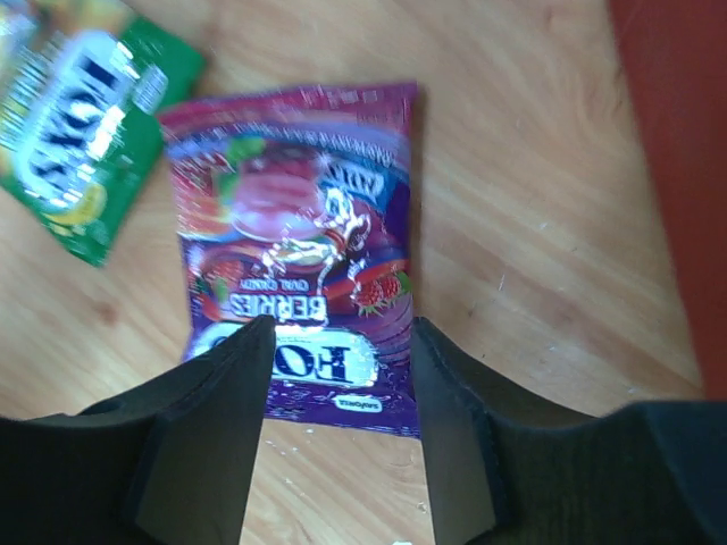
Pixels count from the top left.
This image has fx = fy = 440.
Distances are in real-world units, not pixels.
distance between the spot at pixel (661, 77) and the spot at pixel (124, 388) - 32.2 cm.
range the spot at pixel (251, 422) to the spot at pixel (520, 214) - 15.3 cm.
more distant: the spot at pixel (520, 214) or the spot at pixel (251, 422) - The spot at pixel (520, 214).
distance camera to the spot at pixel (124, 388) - 26.8 cm.
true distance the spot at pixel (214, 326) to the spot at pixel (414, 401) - 10.8 cm.
